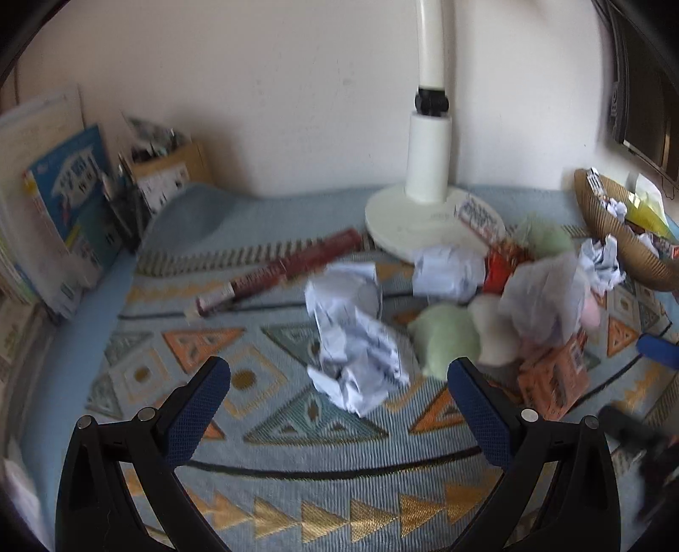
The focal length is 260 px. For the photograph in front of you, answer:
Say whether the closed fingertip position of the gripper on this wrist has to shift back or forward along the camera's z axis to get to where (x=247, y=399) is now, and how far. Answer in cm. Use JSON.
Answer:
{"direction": "forward", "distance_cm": 3.0}

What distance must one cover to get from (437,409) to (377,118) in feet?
1.038

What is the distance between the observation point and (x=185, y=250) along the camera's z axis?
0.282m

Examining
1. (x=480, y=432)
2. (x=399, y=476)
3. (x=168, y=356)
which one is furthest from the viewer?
(x=168, y=356)

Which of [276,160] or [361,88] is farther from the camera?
[276,160]

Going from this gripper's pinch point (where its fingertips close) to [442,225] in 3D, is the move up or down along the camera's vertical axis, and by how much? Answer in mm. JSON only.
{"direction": "up", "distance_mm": 96}

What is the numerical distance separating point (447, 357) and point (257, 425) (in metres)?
0.128

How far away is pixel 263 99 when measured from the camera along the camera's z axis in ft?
0.828

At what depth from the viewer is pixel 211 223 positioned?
0.955 ft

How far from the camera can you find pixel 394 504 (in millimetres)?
105

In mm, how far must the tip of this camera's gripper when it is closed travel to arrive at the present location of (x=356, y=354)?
18

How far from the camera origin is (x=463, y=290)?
177 millimetres

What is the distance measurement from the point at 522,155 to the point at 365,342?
38.1 cm

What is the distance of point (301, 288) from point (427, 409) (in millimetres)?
144

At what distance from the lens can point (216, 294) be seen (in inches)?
8.21

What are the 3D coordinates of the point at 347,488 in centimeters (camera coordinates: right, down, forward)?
(0.6, 11.8, 11.6)

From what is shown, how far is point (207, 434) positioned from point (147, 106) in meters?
0.399

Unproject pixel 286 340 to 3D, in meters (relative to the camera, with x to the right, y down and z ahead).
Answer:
(-0.039, 0.044, 0.194)

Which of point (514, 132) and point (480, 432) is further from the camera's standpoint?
point (514, 132)

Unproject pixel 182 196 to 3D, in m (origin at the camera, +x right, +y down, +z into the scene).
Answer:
(-0.172, -0.097, 0.241)

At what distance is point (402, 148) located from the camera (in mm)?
306

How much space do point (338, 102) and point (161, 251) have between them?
0.911ft

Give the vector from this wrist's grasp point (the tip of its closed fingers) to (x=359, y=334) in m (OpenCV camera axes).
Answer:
(0.013, -0.005, 0.018)

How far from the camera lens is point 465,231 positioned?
0.244 metres

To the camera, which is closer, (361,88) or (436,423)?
(436,423)

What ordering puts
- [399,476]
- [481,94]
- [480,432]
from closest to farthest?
[480,432] < [399,476] < [481,94]

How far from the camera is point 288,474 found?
124 mm
